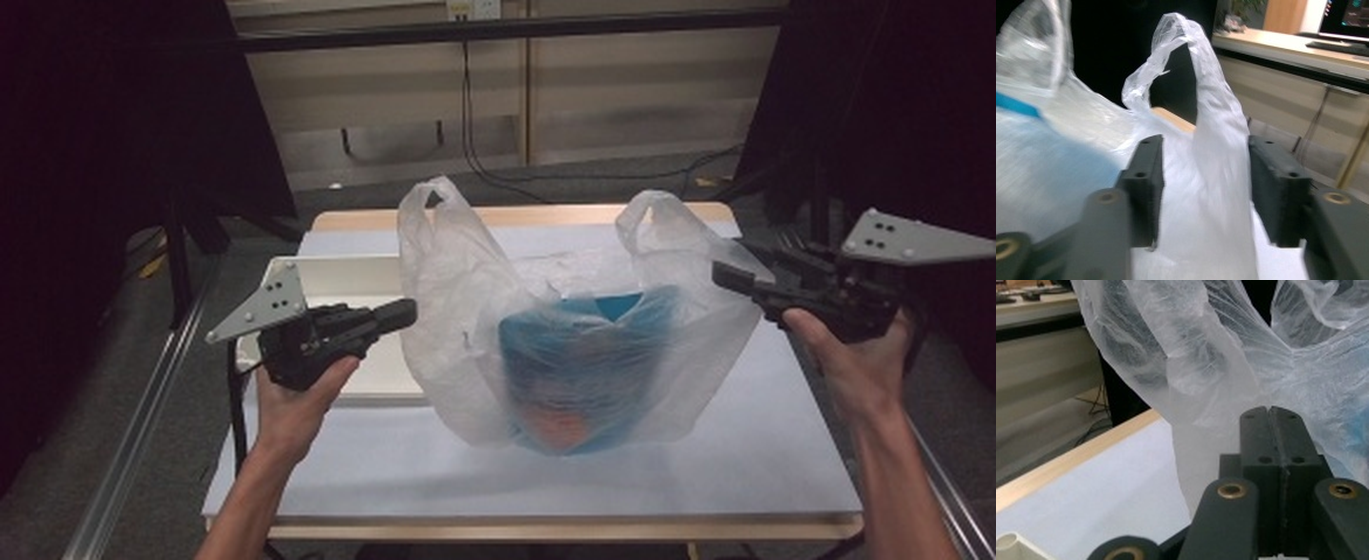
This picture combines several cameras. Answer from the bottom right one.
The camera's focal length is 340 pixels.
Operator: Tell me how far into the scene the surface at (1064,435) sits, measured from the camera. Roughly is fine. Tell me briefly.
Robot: The estimated depth of the surface at (1064,435) from the camera is 2.04 m.
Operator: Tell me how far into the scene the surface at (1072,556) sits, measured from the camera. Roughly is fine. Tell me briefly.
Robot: The estimated depth of the surface at (1072,556) from the camera is 0.39 m.
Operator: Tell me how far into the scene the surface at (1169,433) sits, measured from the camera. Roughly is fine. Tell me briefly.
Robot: The estimated depth of the surface at (1169,433) from the camera is 0.63 m.
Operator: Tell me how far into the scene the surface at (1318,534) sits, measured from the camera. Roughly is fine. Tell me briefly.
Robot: The estimated depth of the surface at (1318,534) from the camera is 0.07 m.
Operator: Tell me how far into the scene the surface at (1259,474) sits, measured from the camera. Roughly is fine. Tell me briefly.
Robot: The estimated depth of the surface at (1259,474) from the camera is 0.08 m.
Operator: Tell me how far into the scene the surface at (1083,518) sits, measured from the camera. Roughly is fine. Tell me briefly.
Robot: The estimated depth of the surface at (1083,518) from the camera is 0.45 m.
